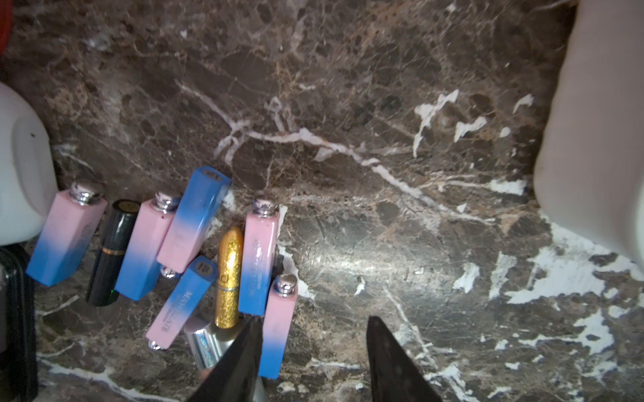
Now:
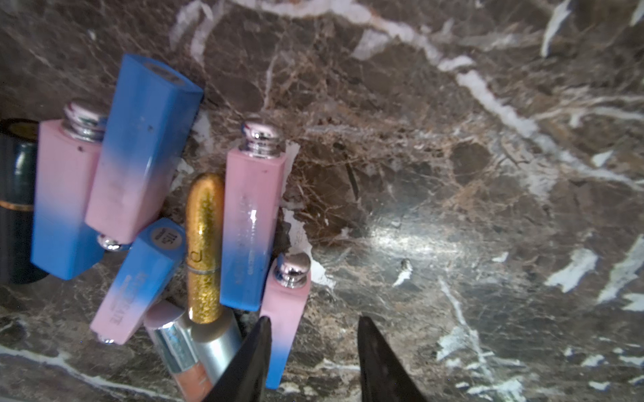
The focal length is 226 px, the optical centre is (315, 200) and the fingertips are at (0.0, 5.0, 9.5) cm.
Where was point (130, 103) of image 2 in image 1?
[194, 193]
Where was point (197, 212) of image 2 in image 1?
[226, 250]
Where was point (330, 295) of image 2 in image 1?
[312, 305]
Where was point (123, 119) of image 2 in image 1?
[189, 201]
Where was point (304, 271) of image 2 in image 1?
[293, 285]
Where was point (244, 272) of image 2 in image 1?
[255, 287]
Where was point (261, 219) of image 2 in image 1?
[265, 253]
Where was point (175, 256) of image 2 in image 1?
[210, 279]
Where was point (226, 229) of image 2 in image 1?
[244, 260]
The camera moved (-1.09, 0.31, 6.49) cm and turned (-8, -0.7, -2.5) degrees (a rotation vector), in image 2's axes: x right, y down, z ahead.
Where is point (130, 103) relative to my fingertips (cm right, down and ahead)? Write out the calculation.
Same point in image 1: (194, 193)
Lens distortion: small
Without the rotation = (194, 193) rotated by (8, 0.7, 2.5) degrees = (197, 156)
Shift in x = 197 − 130 = 67 px
Pixels from centre = 197 − 315 = -118 px
Depth = (focal length × move right − pixels from centre × move ahead) ÷ shift = (226 × (-1.09) − (-118) × 6.49) ÷ 67 = (-246.34 − (-765.82)) ÷ 67 = 519.48 ÷ 67 = 7.8 cm
Right of the camera ≈ -6.3 cm
Down from the camera ≈ -3.1 cm
From the fingertips = (right, down, depth) − fingertips = (-6.3, -3.1, 7.8) − (0.0, 5.0, 9.5) = (-6.3, -8.1, -1.7) cm
Between the fingers? no
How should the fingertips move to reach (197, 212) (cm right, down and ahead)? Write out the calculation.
Same point in image 1: (226, 250)
Lens distortion: small
Without the rotation = (226, 250) rotated by (8, 0.7, 2.5) degrees = (230, 214)
Shift in x = 230 − 197 = 33 px
Pixels from centre = 230 − 315 = -85 px
Depth = (focal length × move right − pixels from centre × move ahead) ÷ shift = (226 × (-1.09) − (-85) × 6.49) ÷ 33 = (-246.34 − (-551.65)) ÷ 33 = 305.31 ÷ 33 = 9.3 cm
Right of the camera = (x − centre x) × depth ÷ focal length = (197 − 315) × 9.3 ÷ 226 = -4.9 cm
Down from the camera = (y − centre y) × depth ÷ focal length = (212 − 200) × 9.3 ÷ 226 = 0.5 cm
From the fingertips = (right, down, depth) − fingertips = (-4.9, 0.5, 9.3) − (0.0, 5.0, 9.5) = (-4.9, -4.5, -0.2) cm
Between the fingers? no
